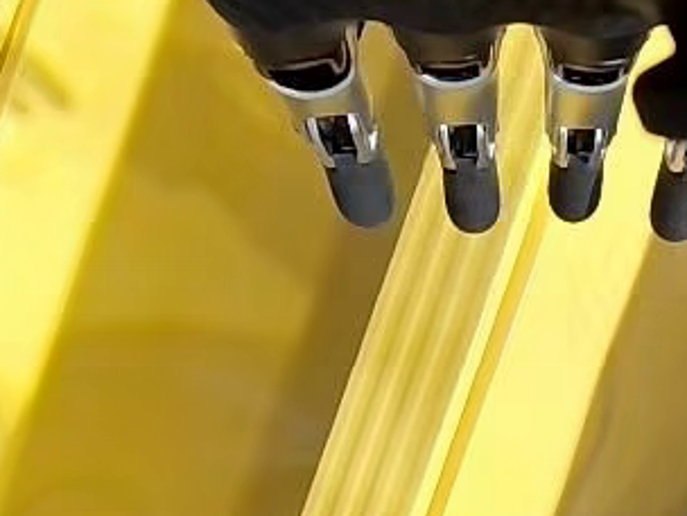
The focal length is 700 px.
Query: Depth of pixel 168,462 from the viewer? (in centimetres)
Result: 54.0 cm.
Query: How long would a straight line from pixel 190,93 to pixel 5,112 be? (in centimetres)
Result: 11.6 cm.
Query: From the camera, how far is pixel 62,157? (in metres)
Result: 0.456 m.
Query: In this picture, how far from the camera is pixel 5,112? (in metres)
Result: 0.434 m.
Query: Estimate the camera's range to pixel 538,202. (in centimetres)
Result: 19.3 cm.
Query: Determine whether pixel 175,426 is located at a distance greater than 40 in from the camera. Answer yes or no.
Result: No.
